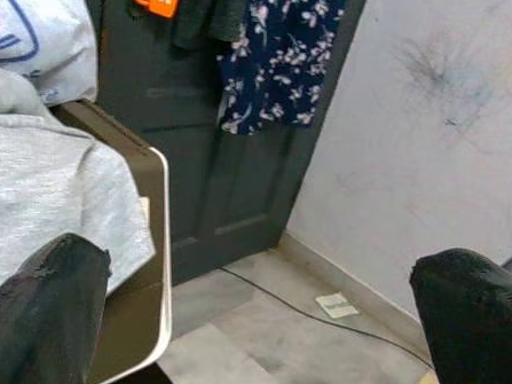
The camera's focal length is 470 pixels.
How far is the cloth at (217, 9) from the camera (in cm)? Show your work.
True size ≈ 11.8 cm
Endpoints: (180, 2), (243, 14)
Apparent size = √((243 - 180)² + (14 - 2)²) = 64 px
Distance from the camera = focal length × true size / apparent size = 470 × 11.8 / 64 = 86.7 cm
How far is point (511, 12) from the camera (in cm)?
104.5
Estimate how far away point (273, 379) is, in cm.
113.1
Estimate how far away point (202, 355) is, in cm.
114.4
